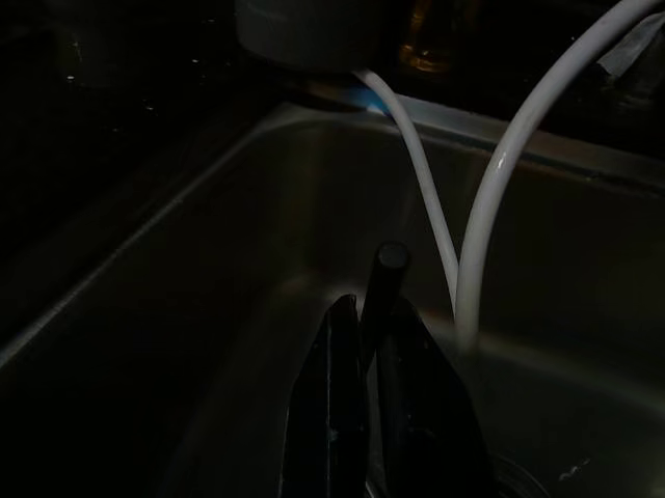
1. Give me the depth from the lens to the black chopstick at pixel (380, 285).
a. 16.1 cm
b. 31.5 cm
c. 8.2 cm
c
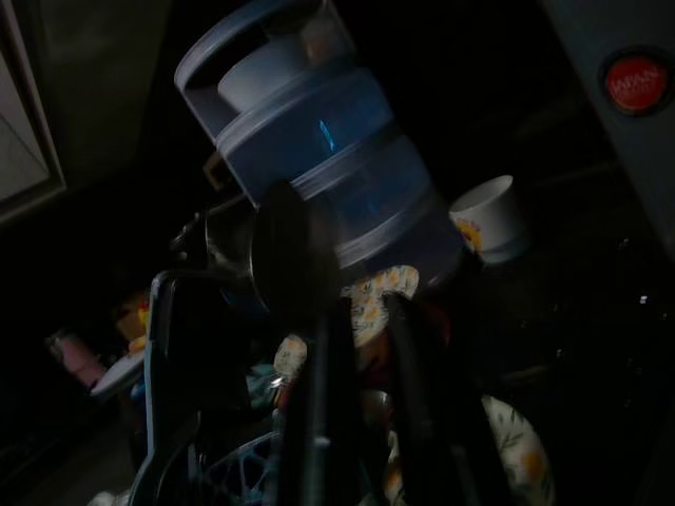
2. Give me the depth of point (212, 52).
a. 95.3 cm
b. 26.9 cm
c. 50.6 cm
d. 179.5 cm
c
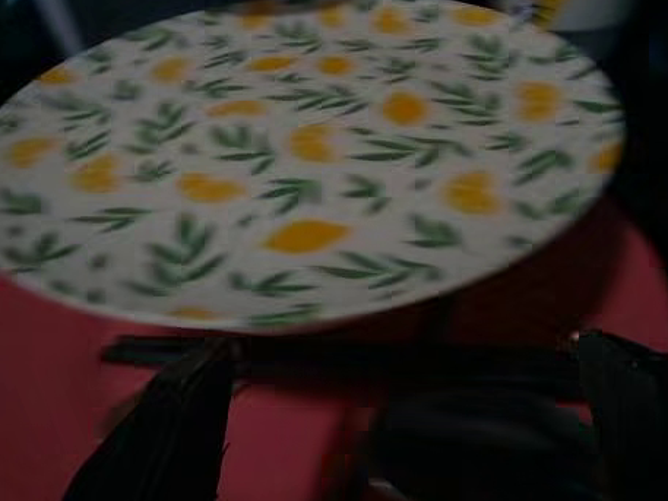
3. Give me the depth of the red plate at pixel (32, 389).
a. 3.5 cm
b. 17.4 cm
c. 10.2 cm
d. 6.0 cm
b
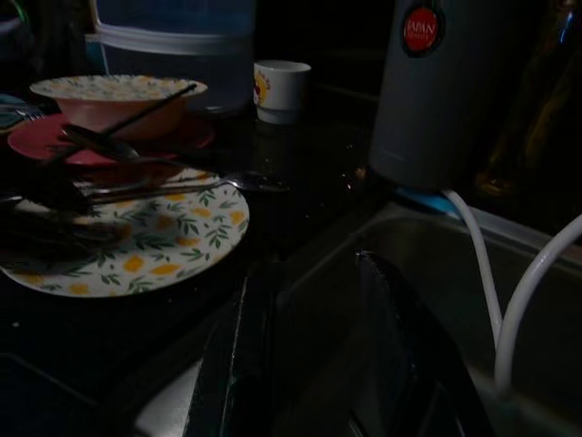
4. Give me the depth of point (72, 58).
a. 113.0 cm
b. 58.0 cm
b
